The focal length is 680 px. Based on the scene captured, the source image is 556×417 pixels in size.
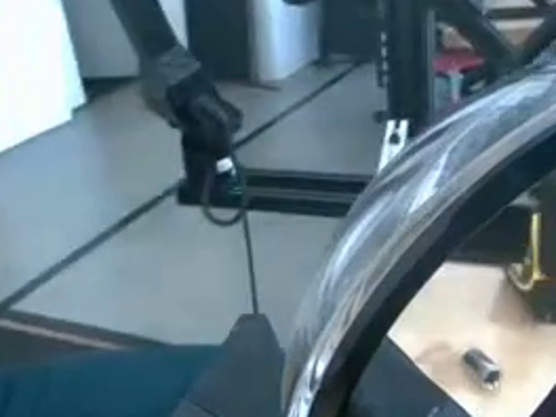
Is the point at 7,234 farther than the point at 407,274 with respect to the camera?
Yes

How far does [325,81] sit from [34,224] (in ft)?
6.64

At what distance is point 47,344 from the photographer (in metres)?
2.04

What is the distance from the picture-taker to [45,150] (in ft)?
13.05

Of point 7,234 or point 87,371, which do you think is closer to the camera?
point 87,371

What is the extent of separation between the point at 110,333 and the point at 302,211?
58.05 inches

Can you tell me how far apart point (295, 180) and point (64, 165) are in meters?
3.14

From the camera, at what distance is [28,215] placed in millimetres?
3056

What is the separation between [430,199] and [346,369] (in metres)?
0.02

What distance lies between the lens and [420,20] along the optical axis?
0.60 meters

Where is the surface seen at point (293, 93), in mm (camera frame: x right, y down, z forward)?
(88, -670, 4065)

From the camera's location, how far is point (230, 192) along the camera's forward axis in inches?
30.33

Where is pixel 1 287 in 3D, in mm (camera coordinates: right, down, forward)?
(-1003, 286, 2444)

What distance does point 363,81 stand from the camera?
4138 millimetres

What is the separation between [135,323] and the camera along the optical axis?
210.4cm

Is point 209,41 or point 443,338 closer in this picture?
point 443,338

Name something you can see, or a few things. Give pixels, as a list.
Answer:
- black-framed glasses (514,175)

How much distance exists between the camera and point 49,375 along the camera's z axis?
664 mm
